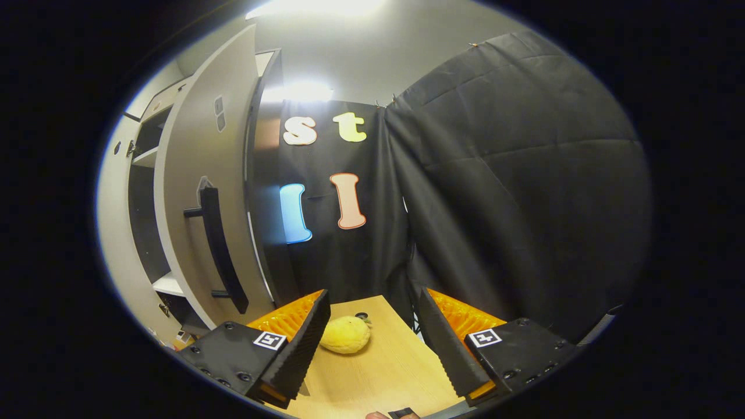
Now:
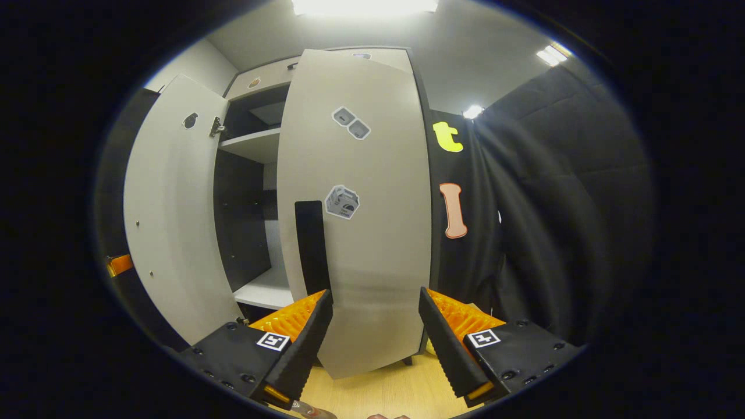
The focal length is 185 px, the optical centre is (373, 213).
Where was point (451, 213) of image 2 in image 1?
[345, 204]
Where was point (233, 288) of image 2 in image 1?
[151, 280]
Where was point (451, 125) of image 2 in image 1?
[359, 115]
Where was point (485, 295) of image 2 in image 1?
[399, 286]
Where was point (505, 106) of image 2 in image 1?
[414, 92]
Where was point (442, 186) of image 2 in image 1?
[334, 177]
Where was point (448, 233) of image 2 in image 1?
[341, 223]
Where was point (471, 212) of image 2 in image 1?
[374, 201]
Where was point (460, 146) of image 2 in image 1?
[363, 136]
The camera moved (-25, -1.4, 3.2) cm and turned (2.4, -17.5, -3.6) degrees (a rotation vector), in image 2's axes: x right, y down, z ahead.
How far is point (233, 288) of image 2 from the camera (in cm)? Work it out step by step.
Same point in image 1: (151, 280)
Lens distortion: too large to triangulate
Depth ≈ 32.1 cm
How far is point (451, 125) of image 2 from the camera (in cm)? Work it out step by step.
Same point in image 1: (359, 115)
Lens distortion: too large to triangulate
Depth ≈ 105.6 cm
